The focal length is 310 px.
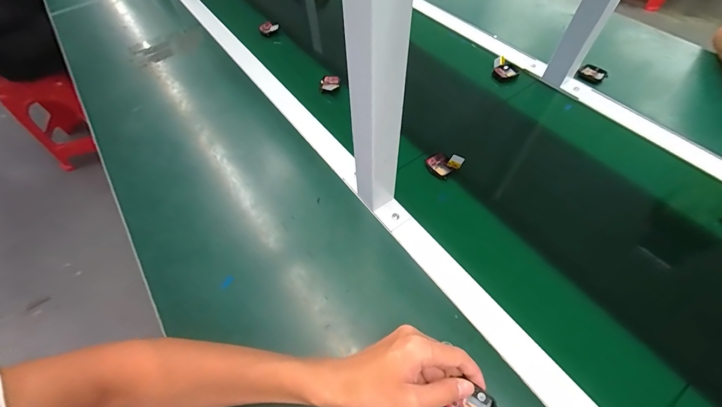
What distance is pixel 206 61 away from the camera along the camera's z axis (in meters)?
0.63

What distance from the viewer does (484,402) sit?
0.979 ft

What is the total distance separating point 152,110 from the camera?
1.950ft

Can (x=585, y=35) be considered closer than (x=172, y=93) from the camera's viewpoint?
Yes

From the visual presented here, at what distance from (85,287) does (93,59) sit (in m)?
0.88

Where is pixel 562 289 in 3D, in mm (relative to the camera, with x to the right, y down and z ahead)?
(280, 119, 428)

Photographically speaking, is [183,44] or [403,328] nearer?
[403,328]

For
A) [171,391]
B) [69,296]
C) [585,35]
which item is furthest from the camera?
[69,296]

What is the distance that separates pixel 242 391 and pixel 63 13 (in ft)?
3.39

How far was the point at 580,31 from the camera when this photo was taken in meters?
0.50

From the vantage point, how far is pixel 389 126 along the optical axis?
0.33 meters

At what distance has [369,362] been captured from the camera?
0.946 ft

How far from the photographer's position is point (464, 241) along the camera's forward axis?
0.49m

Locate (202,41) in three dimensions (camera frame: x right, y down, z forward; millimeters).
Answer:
(-342, -348, 666)

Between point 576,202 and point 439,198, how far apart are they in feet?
1.73

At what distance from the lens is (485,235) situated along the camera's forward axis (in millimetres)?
484

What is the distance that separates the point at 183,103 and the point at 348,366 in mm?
565

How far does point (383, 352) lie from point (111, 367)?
0.25 metres

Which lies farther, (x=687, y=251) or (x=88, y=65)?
(x=687, y=251)

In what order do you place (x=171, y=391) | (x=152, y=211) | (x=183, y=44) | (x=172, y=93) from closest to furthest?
(x=171, y=391) < (x=152, y=211) < (x=172, y=93) < (x=183, y=44)

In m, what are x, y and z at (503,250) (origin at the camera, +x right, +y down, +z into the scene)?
(0.219, 0.072, 0.473)

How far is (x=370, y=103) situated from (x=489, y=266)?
32.8cm

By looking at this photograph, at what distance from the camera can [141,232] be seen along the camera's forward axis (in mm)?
436
